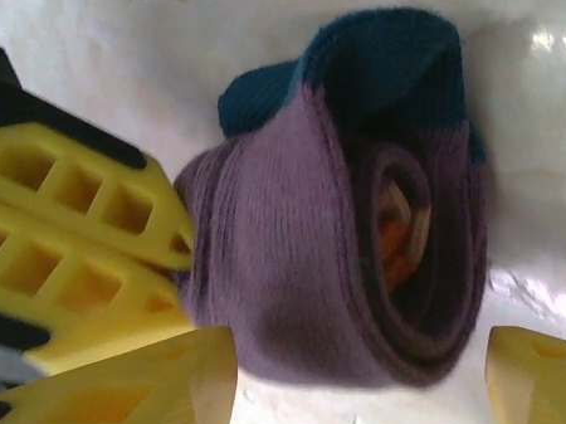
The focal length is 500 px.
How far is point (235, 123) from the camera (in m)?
0.130
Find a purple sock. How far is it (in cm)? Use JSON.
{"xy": [333, 234], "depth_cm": 8.5}
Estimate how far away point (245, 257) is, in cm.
10.0
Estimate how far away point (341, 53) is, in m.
0.090
